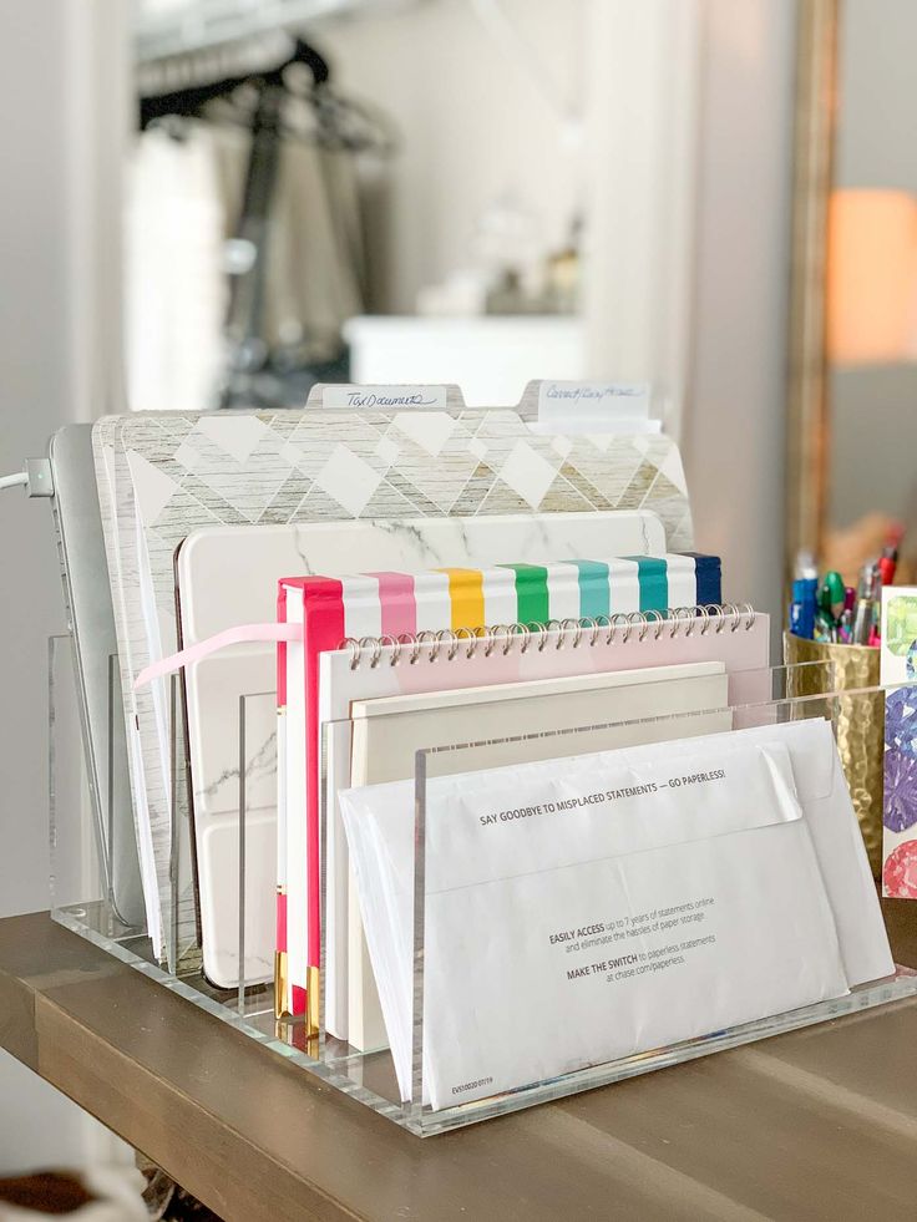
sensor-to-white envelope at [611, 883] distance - 36.5 inches
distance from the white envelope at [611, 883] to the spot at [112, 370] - 21.4 inches
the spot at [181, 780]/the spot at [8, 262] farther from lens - the spot at [8, 262]
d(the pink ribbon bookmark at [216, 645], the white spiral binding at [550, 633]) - 6.1 inches
